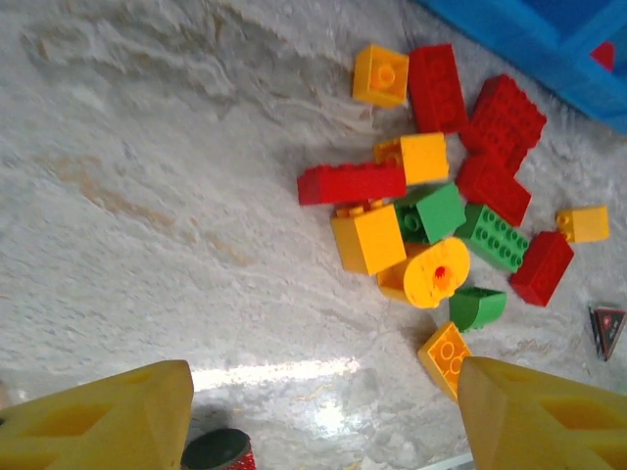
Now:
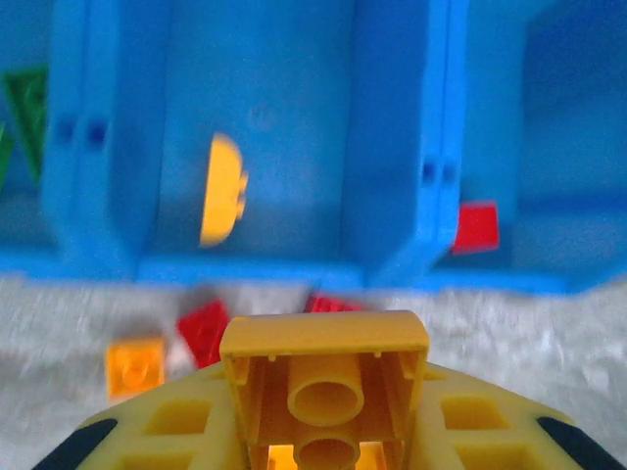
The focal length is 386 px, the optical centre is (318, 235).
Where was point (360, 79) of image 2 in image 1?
out of view
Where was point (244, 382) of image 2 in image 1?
on the gripper
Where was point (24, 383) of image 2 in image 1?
[278, 65]
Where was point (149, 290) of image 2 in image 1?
[383, 26]
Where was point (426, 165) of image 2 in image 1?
out of view
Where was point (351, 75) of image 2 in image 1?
out of view
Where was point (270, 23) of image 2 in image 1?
out of view
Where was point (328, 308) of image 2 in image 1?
[511, 87]
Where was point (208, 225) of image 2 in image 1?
out of view
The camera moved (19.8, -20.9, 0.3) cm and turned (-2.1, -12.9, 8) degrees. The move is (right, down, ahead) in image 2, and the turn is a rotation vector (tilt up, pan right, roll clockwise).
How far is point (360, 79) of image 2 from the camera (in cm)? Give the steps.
Same point in image 1: out of view, so can't triangulate
Depth ≈ 26.0 cm
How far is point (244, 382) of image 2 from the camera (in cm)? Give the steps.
Same point in image 1: it moves with the camera, so can't triangulate
Depth ≈ 6.2 cm
